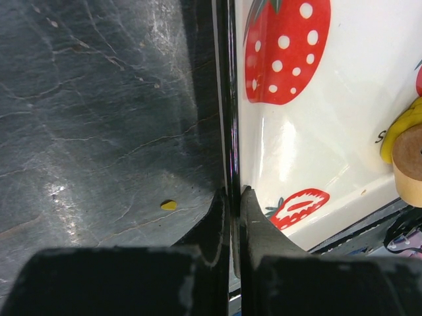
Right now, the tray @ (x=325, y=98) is 0.07m from the gripper tips.
